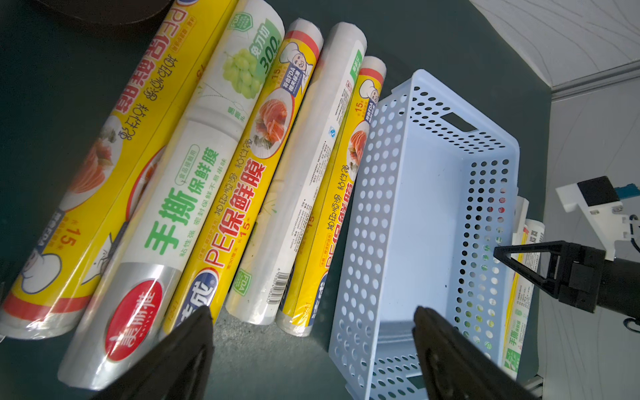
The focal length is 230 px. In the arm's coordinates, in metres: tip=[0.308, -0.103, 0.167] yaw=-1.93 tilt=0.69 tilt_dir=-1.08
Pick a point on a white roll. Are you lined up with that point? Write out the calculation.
White roll: pixel (283, 217)
Going straight down, the gripper lands at: (250, 257)
Gap right in the picture: about 0.028 m
Gap up in the picture: about 0.034 m
Picture right, in the arm's axes = (cos(yaw), sin(yaw)) = (cos(-1.93), sin(-1.93)) = (-0.352, -0.936)
Picture up, in the arm's axes = (-sin(yaw), cos(yaw)) = (0.936, -0.352)
Move = gap right * picture right + gap up * picture up = 0.028 * (-0.352, -0.936) + 0.034 * (0.936, -0.352) = (0.022, -0.038) m
Target = tip + move = (0.308, -0.103) + (0.022, -0.038) = (0.330, -0.141) m
Distance to move = sqrt(0.022^2 + (-0.038)^2) = 0.044 m
Lined up (within 0.02 m)? 0.044 >= 0.02, so no
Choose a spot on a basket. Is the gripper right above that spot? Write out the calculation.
Basket: pixel (436, 188)
Going straight down, the gripper lands at: (250, 257)
Gap right in the picture: about 0.316 m
Gap up in the picture: about 0.068 m
Picture right, in the arm's axes = (cos(yaw), sin(yaw)) = (cos(-1.93), sin(-1.93)) = (-0.352, -0.936)
Picture up, in the arm's axes = (-sin(yaw), cos(yaw)) = (0.936, -0.352)
Move = gap right * picture right + gap up * picture up = 0.316 * (-0.352, -0.936) + 0.068 * (0.936, -0.352) = (-0.048, -0.320) m
Target = tip + move = (0.308, -0.103) + (-0.048, -0.320) = (0.260, -0.423) m
Distance to move = sqrt((-0.048)^2 + (-0.320)^2) = 0.324 m
Lined up (within 0.02 m)? 0.324 >= 0.02, so no
